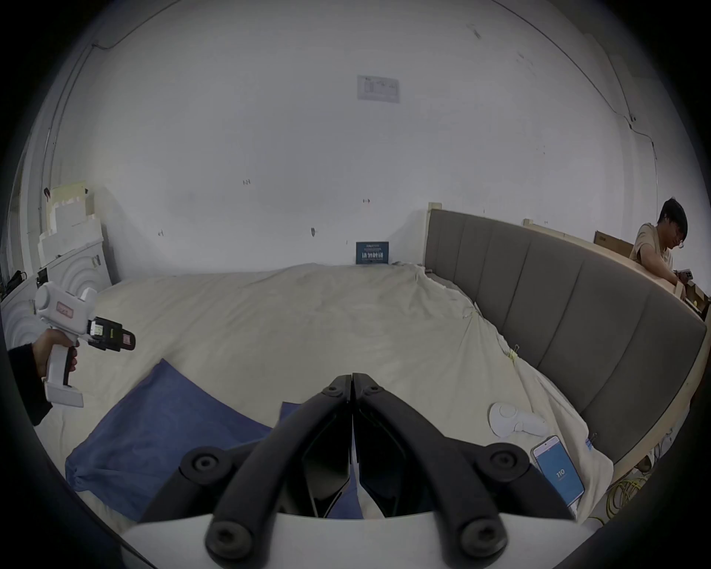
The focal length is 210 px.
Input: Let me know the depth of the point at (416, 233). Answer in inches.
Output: 43.9 inches
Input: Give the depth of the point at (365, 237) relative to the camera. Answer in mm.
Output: 1091 millimetres
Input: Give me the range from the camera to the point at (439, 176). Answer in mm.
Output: 1002 millimetres
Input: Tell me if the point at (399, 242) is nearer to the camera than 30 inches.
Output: No
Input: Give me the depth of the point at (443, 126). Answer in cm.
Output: 88.6 centimetres
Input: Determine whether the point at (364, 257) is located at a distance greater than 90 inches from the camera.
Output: No
